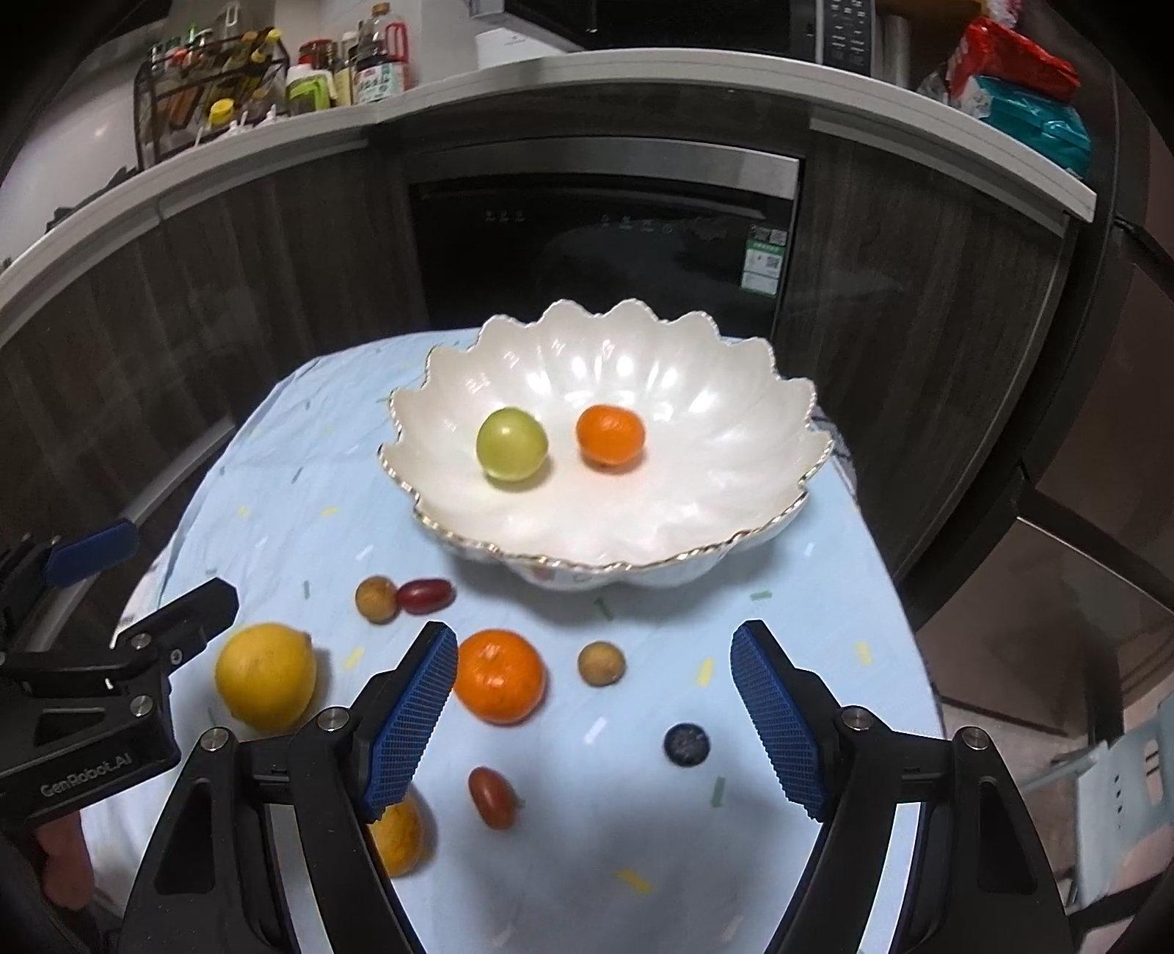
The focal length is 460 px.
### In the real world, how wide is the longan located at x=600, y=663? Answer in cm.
2.3 cm, roughly.

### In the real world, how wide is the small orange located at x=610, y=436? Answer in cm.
4.5 cm, roughly.

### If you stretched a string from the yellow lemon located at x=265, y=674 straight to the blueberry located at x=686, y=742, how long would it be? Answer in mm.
I get 201 mm.

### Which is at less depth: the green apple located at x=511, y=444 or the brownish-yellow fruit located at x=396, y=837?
That would be the brownish-yellow fruit.

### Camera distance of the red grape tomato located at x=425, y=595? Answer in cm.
Roughly 23.8 cm from the viewpoint.

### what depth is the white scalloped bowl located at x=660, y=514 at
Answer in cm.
I'd say 28.6 cm.

